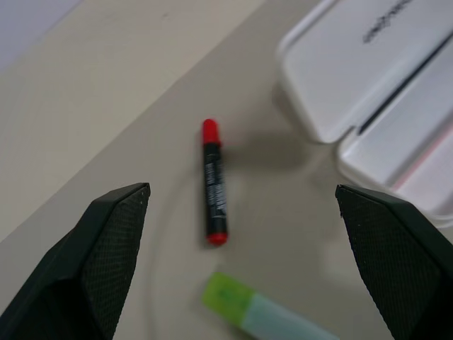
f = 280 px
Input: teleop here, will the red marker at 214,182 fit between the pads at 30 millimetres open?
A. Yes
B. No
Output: A
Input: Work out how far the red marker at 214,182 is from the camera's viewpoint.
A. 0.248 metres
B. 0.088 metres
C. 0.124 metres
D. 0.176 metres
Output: A
